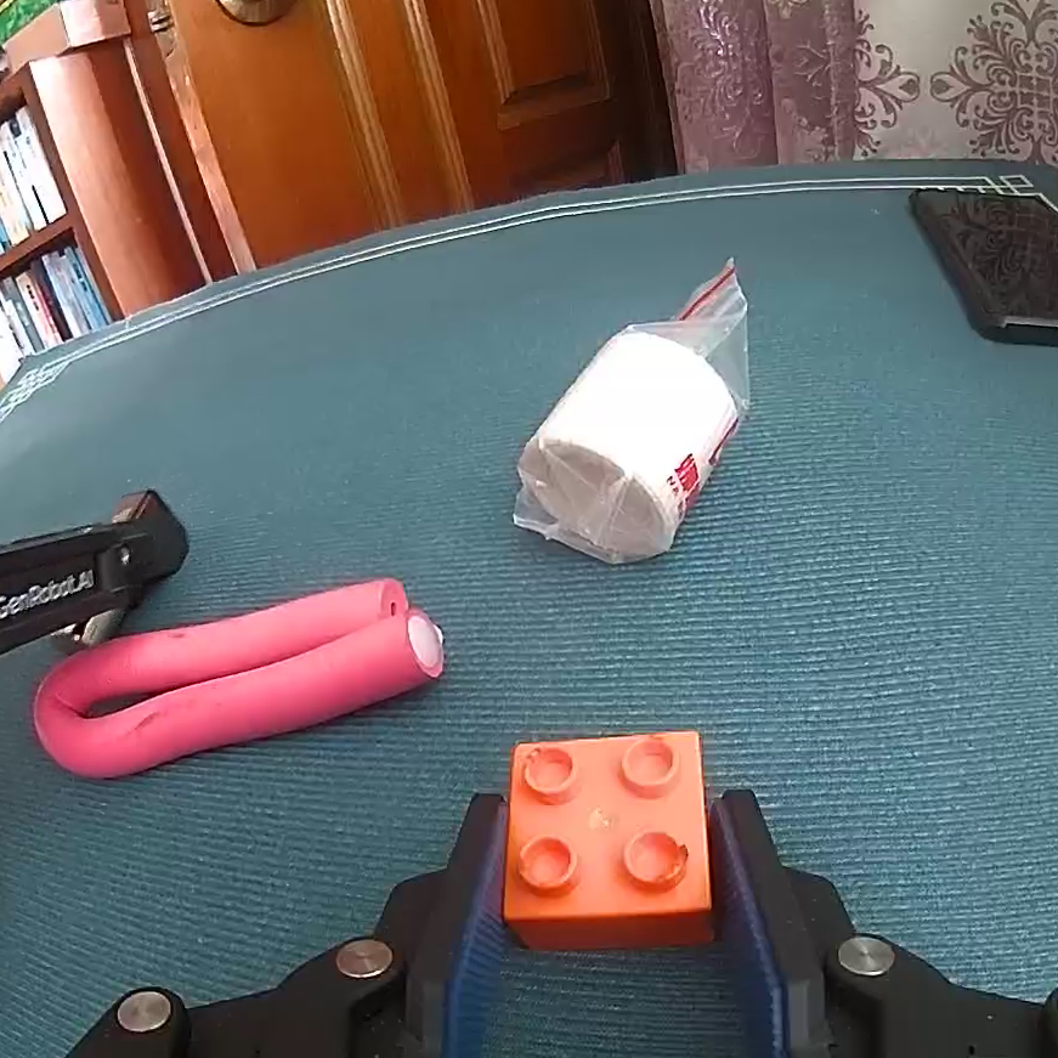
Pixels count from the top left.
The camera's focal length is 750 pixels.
how wide the zip bag at pixel (637, 463) is? (Unit: mm) No need to be exact. Answer: 35 mm
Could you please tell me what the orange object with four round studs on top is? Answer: A toy building brick
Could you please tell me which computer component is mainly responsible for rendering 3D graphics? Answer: The graphics processing unit (GPU)
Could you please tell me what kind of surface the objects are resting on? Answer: A dark teal ribbed cloth or mat
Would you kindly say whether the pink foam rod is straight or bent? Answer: Bent into a U shape
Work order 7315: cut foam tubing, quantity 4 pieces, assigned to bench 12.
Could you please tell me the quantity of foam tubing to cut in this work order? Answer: 4 pieces
